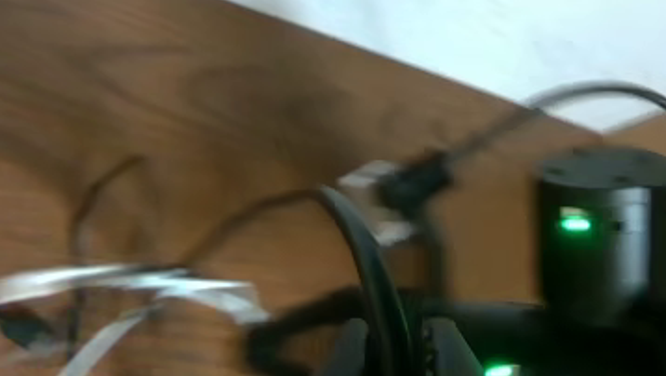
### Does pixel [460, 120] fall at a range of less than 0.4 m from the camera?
Nope.

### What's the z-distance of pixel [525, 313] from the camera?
0.273 m.

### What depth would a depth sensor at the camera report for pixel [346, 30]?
0.677 m.

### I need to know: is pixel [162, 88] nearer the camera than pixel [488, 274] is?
Yep.

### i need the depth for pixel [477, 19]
0.672 m.

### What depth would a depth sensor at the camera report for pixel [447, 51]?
0.736 m.

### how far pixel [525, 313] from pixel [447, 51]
0.519 m.

